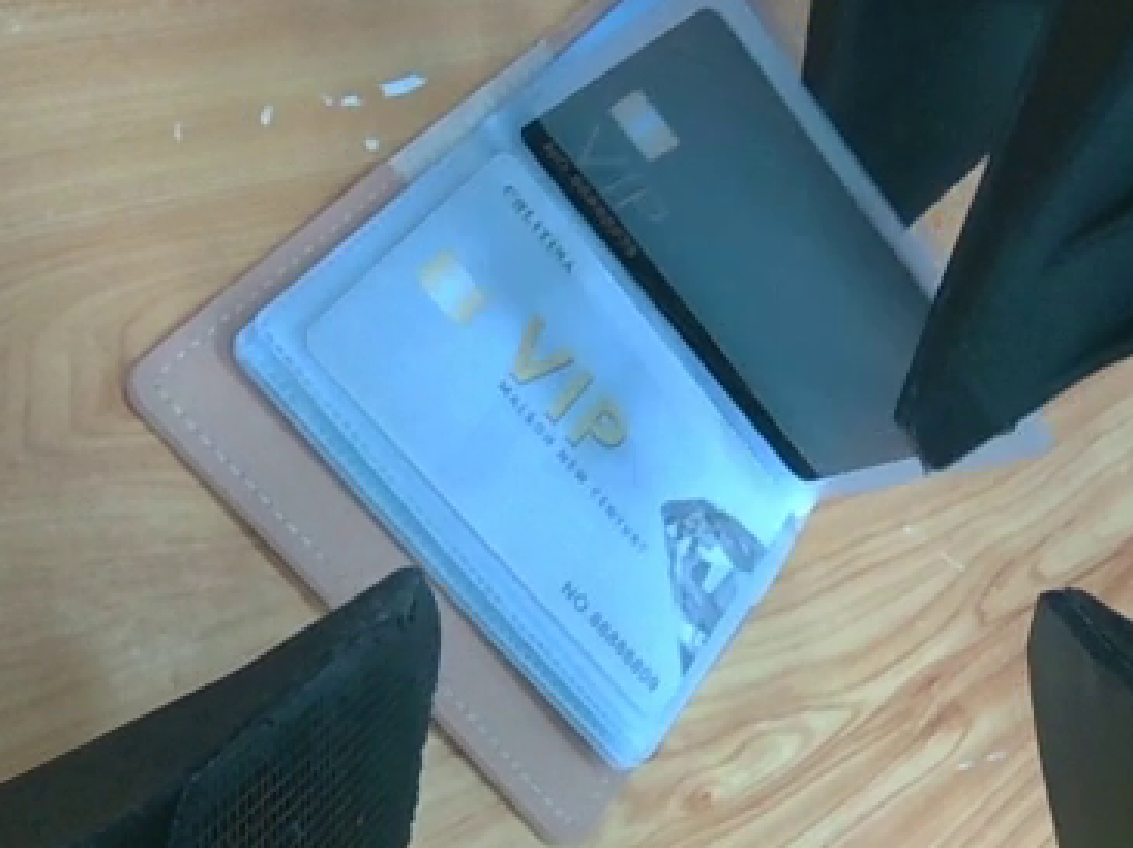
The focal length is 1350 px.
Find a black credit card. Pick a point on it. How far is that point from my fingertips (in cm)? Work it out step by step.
Where the fingertips would meet: pixel (737, 615), depth: about 14.9 cm
Black credit card: pixel (678, 153), depth: about 24.6 cm
Forward = object depth - fingertip depth = 24.6 - 14.9 = 9.7 cm
Right of the fingertips: about -1.1 cm
Down from the fingertips: about -7.2 cm
Straight-line distance = sqrt(forward^2 + right^2 + down^2) = sqrt(9.7^2 + (-1.1)^2 + (-7.2)^2) = 12.1 cm
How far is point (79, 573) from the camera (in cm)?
18.2
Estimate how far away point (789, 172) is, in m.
0.246
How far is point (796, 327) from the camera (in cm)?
25.2
